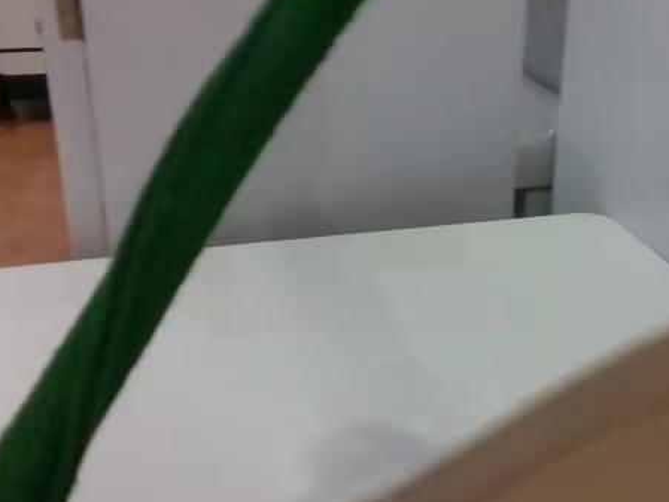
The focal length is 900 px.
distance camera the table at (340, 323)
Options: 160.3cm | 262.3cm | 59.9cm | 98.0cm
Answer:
59.9cm
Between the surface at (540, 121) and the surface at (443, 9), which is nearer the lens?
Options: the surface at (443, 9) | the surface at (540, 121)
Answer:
the surface at (443, 9)
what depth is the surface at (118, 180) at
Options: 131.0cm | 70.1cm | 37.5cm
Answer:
70.1cm
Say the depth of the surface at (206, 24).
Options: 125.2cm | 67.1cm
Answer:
67.1cm
